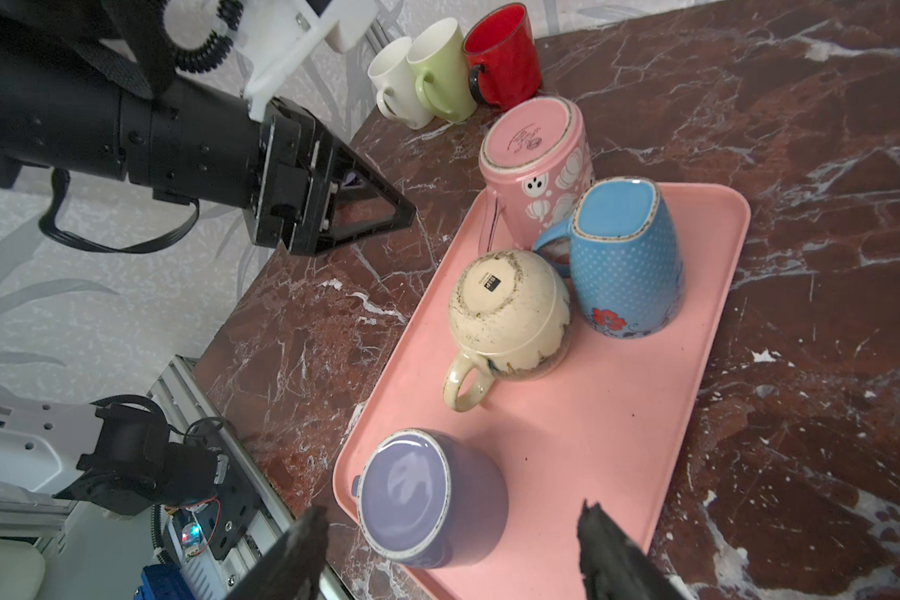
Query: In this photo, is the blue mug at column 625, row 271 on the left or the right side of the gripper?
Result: right
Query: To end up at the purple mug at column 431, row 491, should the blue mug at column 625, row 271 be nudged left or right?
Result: left
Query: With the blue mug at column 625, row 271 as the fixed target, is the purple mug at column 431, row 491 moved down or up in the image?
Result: up
